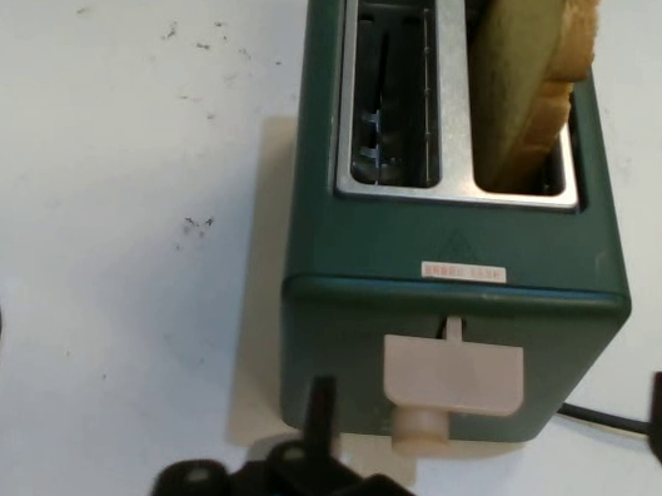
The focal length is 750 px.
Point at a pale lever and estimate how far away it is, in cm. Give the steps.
Location: (454, 372)
Edge pixels: (388, 399), (524, 359)
Size in the image = √((524 − 388)² + (399 − 359)²) = 142 px
Real size ≈ 5.1 cm
Distance = focal length × real size / size in the image = 750 × 5.1 / 142 = 26.9 cm
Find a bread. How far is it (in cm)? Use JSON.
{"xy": [532, 68], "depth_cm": 29.9}
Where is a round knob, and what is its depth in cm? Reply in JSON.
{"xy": [419, 431], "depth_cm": 31.3}
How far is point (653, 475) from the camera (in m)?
0.403
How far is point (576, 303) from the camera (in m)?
0.269
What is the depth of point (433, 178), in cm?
30.1
